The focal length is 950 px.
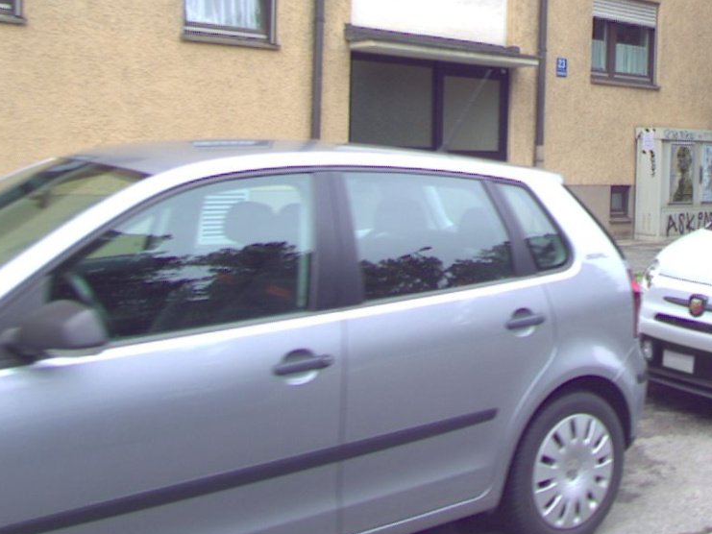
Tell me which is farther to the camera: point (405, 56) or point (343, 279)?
point (405, 56)

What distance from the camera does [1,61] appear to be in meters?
8.85

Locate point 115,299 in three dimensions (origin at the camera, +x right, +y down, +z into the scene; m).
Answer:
(-0.95, 0.11, 4.10)

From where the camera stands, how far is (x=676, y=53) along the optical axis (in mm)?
14082

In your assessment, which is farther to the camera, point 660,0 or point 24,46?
point 660,0

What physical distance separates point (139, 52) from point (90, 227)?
7.18m

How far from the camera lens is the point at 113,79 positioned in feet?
30.7

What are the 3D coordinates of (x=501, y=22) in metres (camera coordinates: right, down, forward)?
(1.88, -3.07, 12.17)

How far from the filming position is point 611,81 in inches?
524

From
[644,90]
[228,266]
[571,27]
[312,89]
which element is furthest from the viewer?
[644,90]

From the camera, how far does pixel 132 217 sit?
2822mm

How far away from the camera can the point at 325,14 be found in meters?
10.4

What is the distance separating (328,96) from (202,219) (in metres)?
6.72

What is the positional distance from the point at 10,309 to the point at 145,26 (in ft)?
19.6

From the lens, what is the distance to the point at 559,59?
12.7 m

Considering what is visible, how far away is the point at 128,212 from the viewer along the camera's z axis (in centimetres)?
275

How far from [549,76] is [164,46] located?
537 centimetres

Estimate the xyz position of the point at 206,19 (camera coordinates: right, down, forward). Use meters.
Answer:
(-1.52, -2.46, 10.03)

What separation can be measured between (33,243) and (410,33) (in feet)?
30.0

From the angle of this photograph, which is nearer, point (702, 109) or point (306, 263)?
point (306, 263)

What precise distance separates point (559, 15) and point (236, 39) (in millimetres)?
4849

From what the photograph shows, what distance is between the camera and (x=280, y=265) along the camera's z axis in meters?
4.52

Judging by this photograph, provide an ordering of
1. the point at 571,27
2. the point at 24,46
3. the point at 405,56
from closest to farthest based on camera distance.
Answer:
the point at 24,46, the point at 405,56, the point at 571,27
